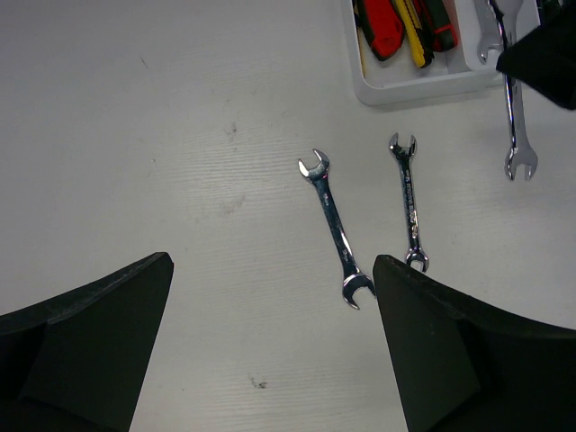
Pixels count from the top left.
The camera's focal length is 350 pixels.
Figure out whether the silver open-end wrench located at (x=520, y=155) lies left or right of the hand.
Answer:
right
